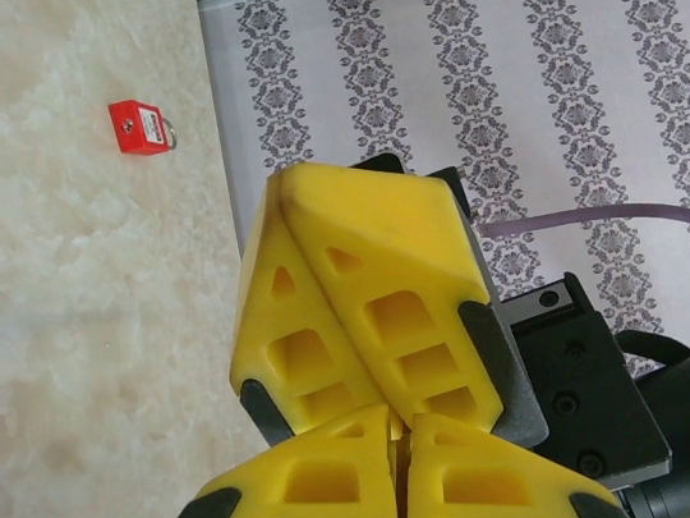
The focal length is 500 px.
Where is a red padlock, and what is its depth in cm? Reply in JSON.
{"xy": [141, 125], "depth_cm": 39.7}
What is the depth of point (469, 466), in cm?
7.1
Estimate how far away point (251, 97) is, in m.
0.709
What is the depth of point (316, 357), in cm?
9.7
